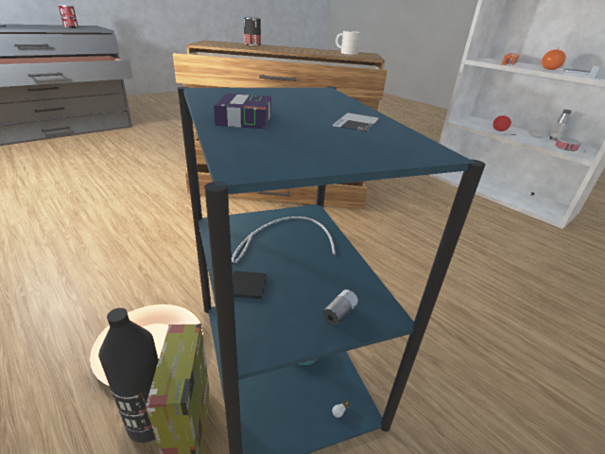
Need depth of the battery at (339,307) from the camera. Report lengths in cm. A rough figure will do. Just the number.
58

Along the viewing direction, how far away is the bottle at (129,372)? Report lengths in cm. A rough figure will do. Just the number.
59

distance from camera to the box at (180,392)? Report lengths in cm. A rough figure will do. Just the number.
56

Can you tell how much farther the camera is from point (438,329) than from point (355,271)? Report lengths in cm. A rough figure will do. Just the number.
29

